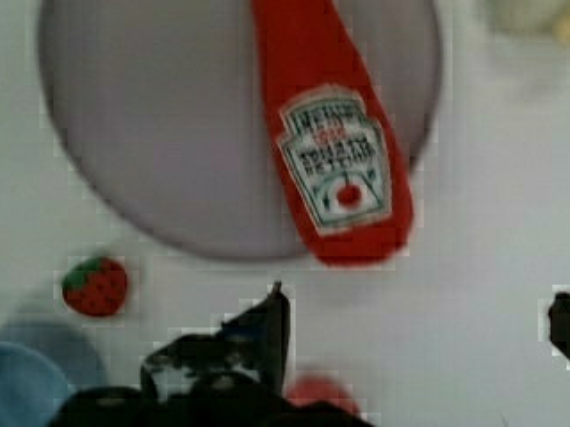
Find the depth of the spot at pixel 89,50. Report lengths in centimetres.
37.0 centimeters

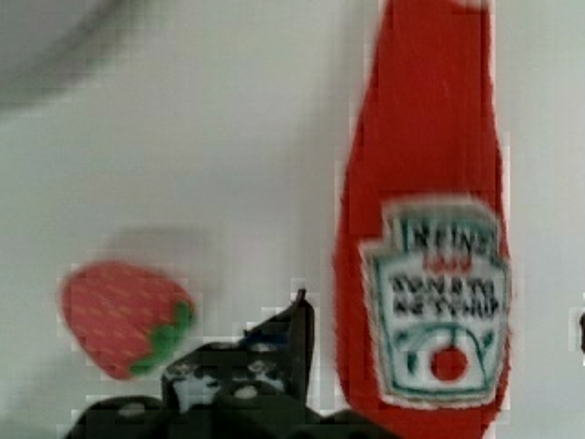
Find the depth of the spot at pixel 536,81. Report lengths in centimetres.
23.0 centimeters

